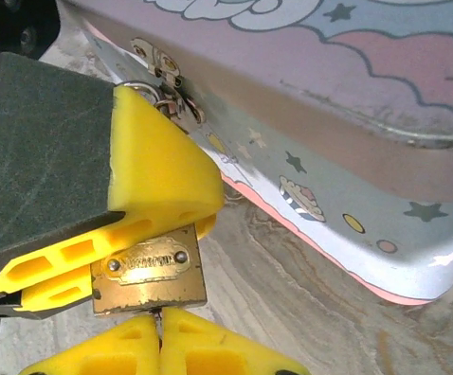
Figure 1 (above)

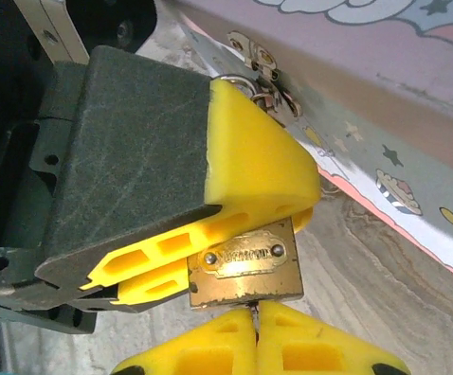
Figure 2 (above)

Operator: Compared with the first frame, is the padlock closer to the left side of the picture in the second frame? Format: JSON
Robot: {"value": "no"}
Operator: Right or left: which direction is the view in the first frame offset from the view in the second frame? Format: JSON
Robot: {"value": "right"}
